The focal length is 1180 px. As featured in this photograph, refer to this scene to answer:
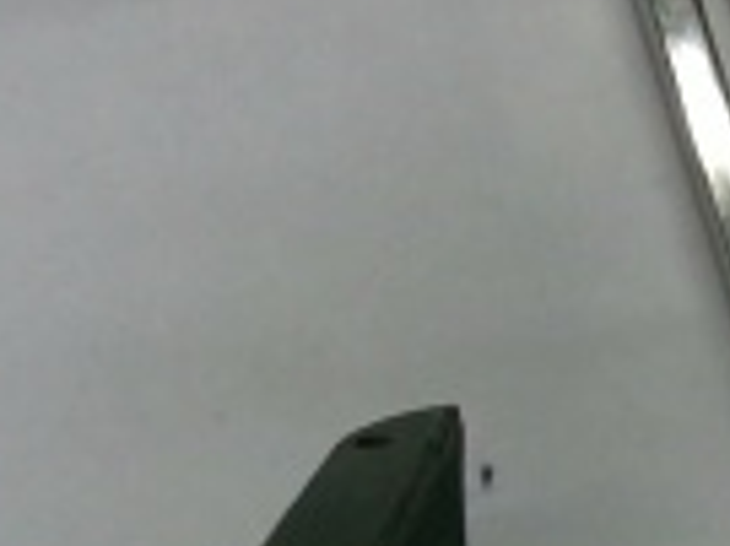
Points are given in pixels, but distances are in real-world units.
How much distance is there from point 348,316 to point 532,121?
3.1 centimetres

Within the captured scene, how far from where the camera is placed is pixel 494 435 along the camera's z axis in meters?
0.131

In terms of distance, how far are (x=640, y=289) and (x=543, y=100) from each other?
2.5cm

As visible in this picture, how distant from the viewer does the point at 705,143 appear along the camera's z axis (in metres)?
0.134

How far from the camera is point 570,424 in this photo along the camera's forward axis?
0.427ft

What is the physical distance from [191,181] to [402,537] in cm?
7.1

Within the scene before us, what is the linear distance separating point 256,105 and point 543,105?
1.28 inches

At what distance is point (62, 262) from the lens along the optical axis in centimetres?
14.2

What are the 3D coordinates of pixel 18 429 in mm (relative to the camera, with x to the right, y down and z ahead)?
(-36, 18, 139)

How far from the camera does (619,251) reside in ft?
0.437

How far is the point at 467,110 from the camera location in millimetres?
139

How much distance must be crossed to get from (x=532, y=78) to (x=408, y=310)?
3.1 cm

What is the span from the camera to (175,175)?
143 millimetres

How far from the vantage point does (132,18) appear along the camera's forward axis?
0.147 meters

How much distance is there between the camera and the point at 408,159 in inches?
5.48

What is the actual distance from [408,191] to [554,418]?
0.031 m

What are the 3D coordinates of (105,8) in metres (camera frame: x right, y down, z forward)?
(-0.028, -0.029, 0.148)

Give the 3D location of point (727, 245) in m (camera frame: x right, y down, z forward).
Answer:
(0.041, -0.004, 0.131)
